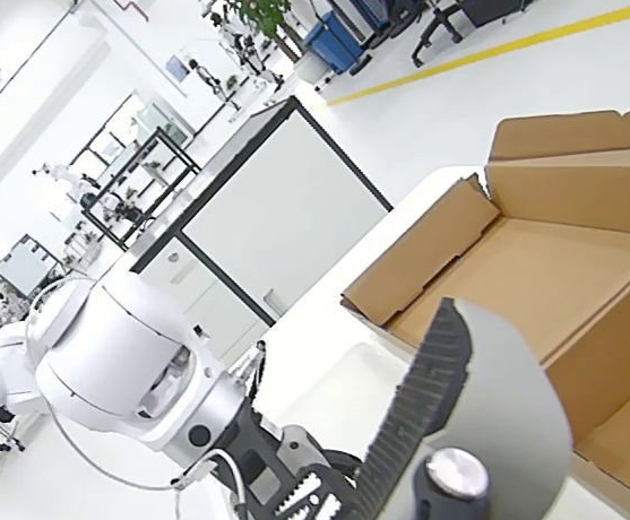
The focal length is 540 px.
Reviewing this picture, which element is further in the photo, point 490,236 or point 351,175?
point 351,175

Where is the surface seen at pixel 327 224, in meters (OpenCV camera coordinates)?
(0.014, -0.073, 1.239)

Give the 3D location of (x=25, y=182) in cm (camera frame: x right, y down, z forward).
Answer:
(-309.2, -85.8, 539.1)

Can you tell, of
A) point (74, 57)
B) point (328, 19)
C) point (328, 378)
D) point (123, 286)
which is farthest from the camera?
point (74, 57)

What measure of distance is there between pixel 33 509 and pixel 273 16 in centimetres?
405.8

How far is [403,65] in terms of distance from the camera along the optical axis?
14.578 ft

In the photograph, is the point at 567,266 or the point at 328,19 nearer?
the point at 567,266

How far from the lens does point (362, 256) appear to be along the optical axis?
2.996ft

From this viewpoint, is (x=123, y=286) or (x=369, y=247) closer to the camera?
(x=123, y=286)

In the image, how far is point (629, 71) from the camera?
2280mm

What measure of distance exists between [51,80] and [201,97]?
1.599m

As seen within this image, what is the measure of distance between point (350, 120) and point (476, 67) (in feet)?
3.599

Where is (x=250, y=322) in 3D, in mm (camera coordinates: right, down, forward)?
(-148, 139, 1189)

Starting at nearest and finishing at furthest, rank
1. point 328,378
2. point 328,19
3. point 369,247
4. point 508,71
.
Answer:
point 328,378 < point 369,247 < point 508,71 < point 328,19

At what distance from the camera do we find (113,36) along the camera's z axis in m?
5.591

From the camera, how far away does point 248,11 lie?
444.3 centimetres

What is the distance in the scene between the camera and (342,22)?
15.309 feet

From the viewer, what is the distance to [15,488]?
3.526m

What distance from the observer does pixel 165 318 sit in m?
0.347

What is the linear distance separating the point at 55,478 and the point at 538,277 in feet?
11.782

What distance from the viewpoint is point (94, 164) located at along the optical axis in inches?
215.65

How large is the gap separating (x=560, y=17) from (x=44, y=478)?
4.110m

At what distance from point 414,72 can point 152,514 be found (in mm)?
3395
